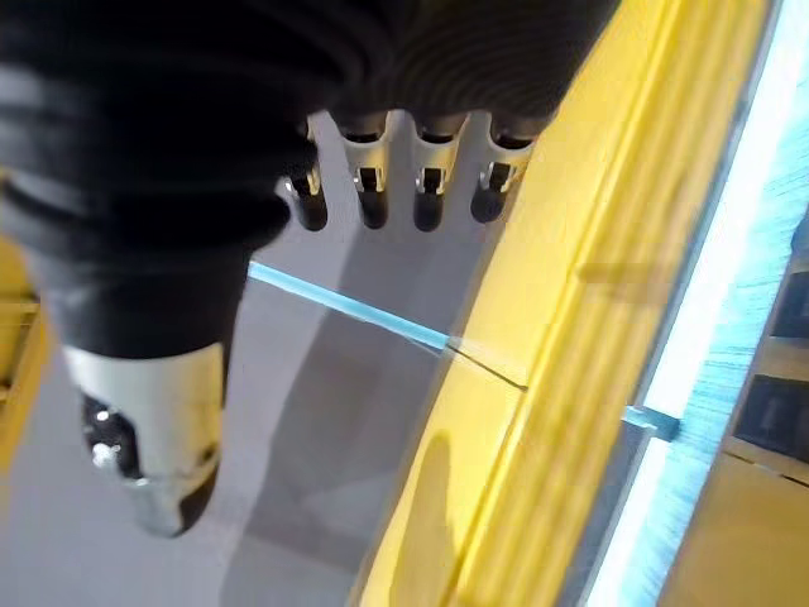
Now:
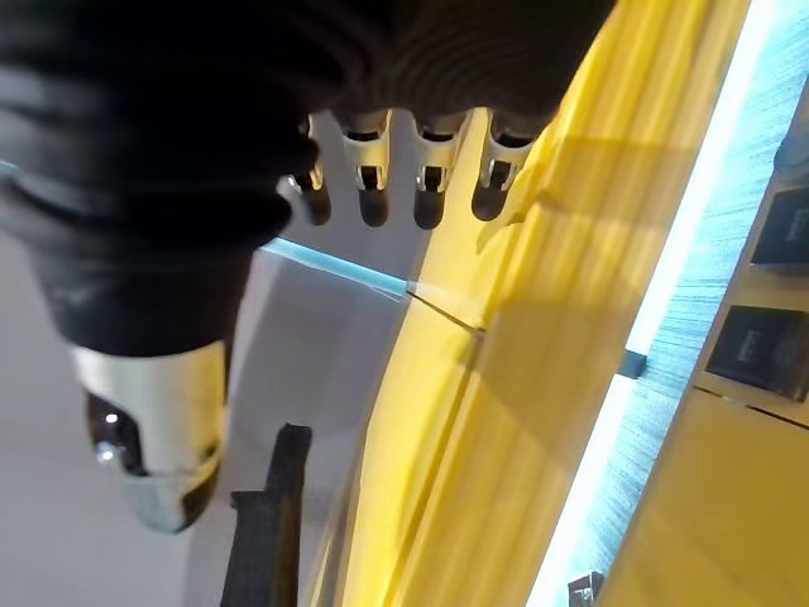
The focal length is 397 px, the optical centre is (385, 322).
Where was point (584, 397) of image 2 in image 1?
[604, 445]
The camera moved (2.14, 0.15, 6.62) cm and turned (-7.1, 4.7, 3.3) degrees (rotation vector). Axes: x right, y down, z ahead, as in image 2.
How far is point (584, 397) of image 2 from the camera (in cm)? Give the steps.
In image 1: (604, 445)
Lens distortion: small
Corrected for the turn = (604, 445) rotated by (7.1, -4.7, -3.3) degrees = (563, 378)
Parallax in x = 563 − 584 = -21 px
Pixels from centre = 563 − 385 = 178 px
Depth = (focal length × move right − pixels from centre × move ahead) ÷ parallax = (397 × 2.14 − 178 × 6.62) ÷ (-21) = (849.58 − 1178.36) ÷ (-21) = -328.78 ÷ (-21) = 15.7 cm
